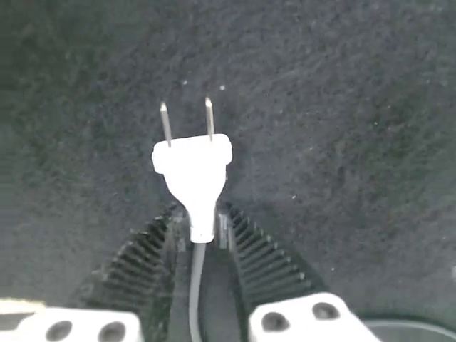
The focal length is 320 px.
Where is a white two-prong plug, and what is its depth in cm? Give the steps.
Position in the image: (192, 167)
Endpoints: (151, 160), (225, 175)
Apparent span = √((225 − 151)² + (175 − 160)²) = 76 px
Physical span ≈ 2.5 cm
Distance from the camera = focal length × physical span / apparent span = 320 × 2.5 / 76 = 10.5 cm
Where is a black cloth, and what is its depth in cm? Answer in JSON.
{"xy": [343, 107], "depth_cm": 10.8}
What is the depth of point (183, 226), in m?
0.11
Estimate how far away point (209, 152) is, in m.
0.10
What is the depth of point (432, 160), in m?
0.12
